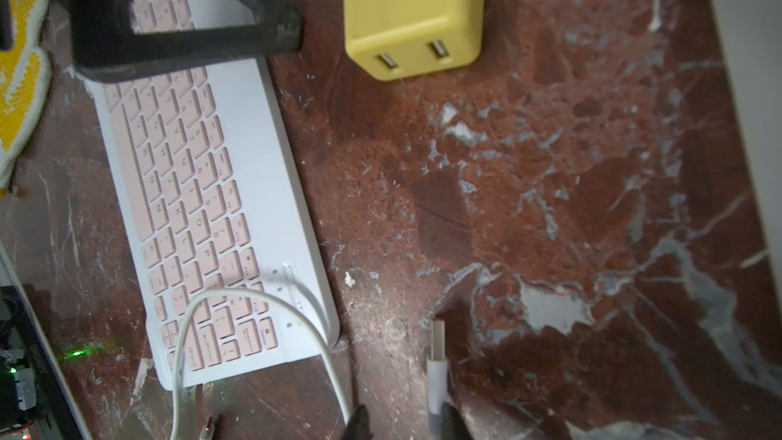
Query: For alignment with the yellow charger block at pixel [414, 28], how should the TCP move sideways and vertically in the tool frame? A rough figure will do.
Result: Depth aside, aligning with the yellow charger block at pixel [414, 28] needs a move of 0 centimeters right and 10 centimeters up.
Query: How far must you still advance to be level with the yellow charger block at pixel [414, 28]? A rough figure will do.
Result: The forward distance from the fingertips along the tool axis to the yellow charger block at pixel [414, 28] is 4 centimeters.
